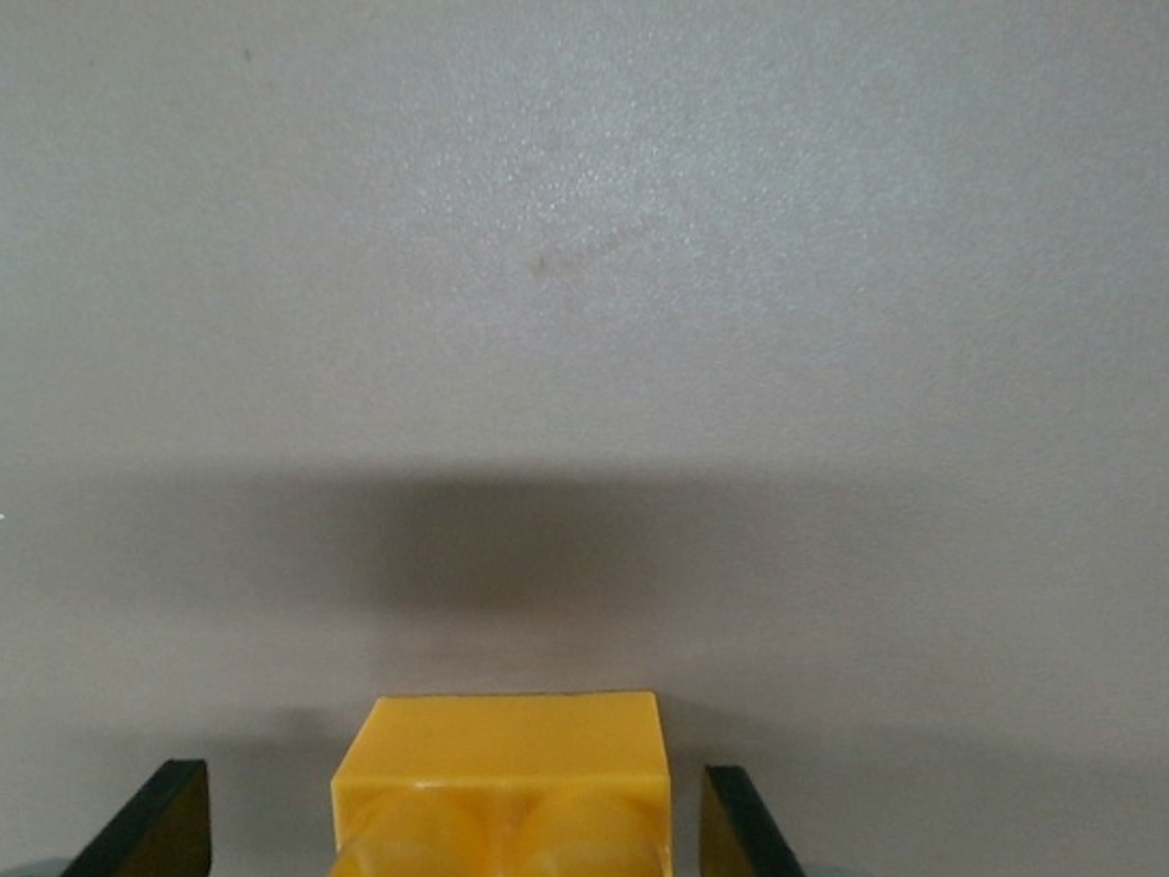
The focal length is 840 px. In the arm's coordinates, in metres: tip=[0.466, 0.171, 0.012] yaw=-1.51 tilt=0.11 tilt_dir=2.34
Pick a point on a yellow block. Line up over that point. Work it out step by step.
Yellow block: pixel (506, 824)
Going straight down, the gripper lands at: (459, 782)
Offset right in the picture ≈ 0.010 m
Offset up in the picture ≈ 0.001 m
Picture right, in the arm's axes = (cos(yaw), sin(yaw)) = (cos(-1.51), sin(-1.51)) = (0.061, -0.998)
Picture up, in the arm's axes = (-sin(yaw), cos(yaw)) = (0.998, 0.061)
Move = offset right × picture right + offset up × picture up = 0.010 × (0.061, -0.998) + 0.001 × (0.998, 0.061) = (0.002, -0.010) m
Goal = tip + move = (0.466, 0.171) + (0.002, -0.010) = (0.468, 0.161) m
Length of the move = √(0.002² + (-0.010)²) = 0.010 m
Lined up before moving (within 0.02 m)? 0.010 < 0.02, so yes
